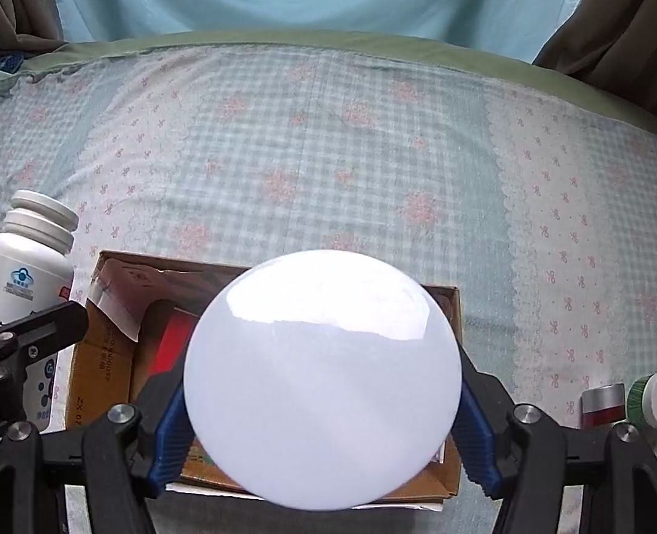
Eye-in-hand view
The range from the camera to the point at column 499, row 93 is 490 millimetres.
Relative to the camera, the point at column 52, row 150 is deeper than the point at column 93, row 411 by 194 millimetres.
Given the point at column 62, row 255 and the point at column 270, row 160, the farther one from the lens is the point at column 270, row 160.
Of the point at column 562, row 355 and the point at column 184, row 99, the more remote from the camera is the point at column 184, row 99.
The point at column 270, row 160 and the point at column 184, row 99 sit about 191 millimetres from each other.
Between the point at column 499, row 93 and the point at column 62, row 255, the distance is 583 millimetres.
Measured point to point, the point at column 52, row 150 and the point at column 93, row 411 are 437 millimetres apart.
